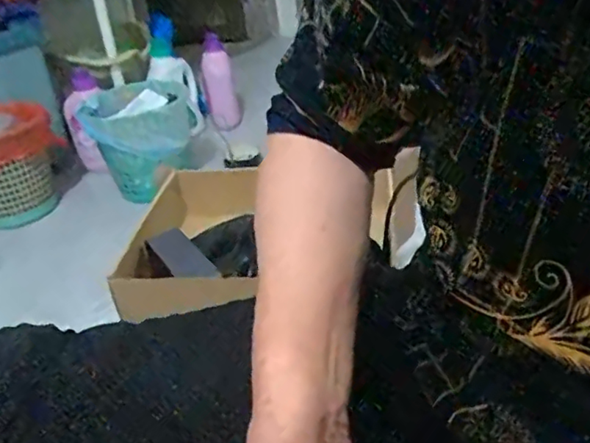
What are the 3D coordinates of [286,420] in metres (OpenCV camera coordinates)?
(-0.004, 0.090, 0.259)

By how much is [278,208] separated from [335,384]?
113 mm

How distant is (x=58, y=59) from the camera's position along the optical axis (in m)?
1.53

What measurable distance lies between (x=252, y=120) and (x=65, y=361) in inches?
52.59

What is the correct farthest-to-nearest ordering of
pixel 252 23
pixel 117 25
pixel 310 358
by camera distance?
pixel 252 23 > pixel 117 25 > pixel 310 358

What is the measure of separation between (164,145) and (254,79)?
1.830 feet

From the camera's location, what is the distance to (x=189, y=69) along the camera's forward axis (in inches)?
63.43

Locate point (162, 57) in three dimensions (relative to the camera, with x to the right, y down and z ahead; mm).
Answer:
(-356, -441, 1554)

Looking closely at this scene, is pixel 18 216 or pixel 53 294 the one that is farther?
pixel 53 294

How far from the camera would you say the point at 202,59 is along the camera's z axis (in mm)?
1667

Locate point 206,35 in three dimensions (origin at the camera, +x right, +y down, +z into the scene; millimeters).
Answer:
(-266, -561, 1743)

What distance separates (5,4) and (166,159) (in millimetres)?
502

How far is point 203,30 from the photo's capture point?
1757 millimetres

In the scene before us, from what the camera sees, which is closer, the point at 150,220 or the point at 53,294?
the point at 150,220

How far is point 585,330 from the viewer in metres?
0.25

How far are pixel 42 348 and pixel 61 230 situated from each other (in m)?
1.20

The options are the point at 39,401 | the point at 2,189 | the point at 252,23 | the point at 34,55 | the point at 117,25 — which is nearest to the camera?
the point at 39,401

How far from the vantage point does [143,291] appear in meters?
0.65

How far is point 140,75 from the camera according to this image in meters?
1.60

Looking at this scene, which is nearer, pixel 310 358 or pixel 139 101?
pixel 310 358

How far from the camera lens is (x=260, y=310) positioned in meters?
0.31

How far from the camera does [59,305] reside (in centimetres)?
163.5

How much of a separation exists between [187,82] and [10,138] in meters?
0.49
